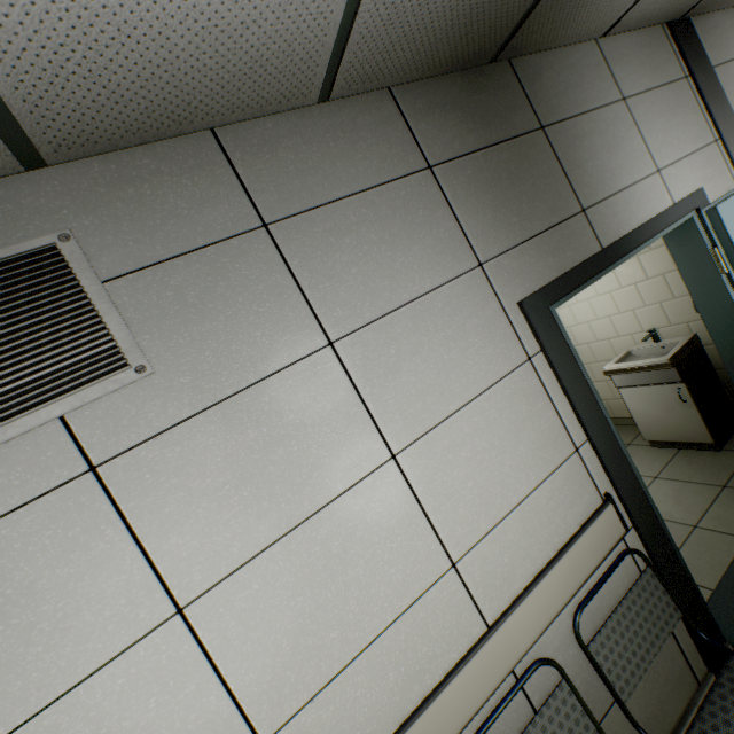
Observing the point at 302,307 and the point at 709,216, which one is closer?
the point at 302,307

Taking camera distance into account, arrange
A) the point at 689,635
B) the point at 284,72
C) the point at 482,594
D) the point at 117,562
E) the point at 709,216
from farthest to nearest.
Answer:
the point at 709,216
the point at 689,635
the point at 482,594
the point at 284,72
the point at 117,562

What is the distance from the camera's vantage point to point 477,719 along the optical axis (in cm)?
137

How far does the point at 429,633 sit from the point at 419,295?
1.29 m

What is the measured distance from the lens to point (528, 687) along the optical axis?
1464mm

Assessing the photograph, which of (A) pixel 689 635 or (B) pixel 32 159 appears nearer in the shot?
(B) pixel 32 159

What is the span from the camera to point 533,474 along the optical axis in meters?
1.62

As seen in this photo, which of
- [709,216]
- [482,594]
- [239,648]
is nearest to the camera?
[239,648]

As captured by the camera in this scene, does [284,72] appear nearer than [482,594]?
Yes

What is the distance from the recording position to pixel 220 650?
110 centimetres

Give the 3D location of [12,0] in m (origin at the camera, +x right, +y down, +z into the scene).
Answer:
(-0.69, -0.72, 0.72)

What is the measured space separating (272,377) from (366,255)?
0.62m

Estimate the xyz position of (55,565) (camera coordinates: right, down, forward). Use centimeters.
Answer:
(-84, 54, 99)

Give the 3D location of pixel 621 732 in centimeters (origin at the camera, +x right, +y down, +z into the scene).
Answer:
(111, 159, 160)

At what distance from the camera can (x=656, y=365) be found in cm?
324

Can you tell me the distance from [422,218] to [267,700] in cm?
182

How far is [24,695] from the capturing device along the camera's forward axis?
0.94m

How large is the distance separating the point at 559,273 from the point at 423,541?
1435 millimetres

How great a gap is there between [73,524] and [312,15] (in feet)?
5.30

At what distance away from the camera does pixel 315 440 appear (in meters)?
1.29

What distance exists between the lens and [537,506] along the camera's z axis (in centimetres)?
160

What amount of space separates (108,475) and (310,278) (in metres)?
0.89

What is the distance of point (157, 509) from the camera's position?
1095 mm
